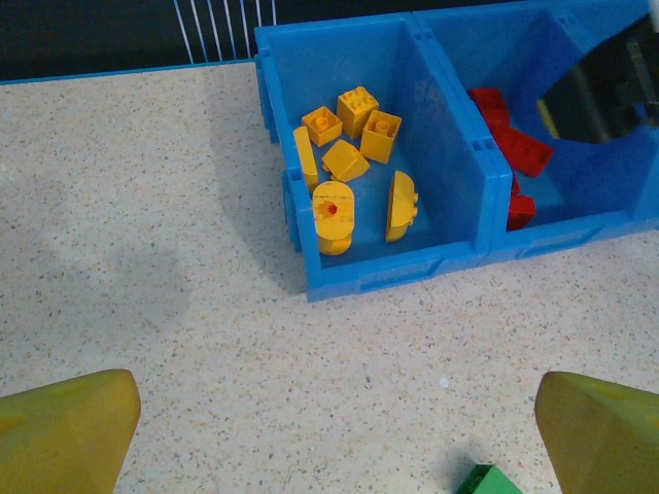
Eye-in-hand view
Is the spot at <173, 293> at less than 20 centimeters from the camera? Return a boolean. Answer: false
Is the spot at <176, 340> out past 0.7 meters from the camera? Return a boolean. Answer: false
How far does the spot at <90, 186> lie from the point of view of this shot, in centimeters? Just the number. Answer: 40.6
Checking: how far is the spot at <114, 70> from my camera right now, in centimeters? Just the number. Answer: 51.0
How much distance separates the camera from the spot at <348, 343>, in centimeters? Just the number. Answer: 34.4
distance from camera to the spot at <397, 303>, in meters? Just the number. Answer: 0.364
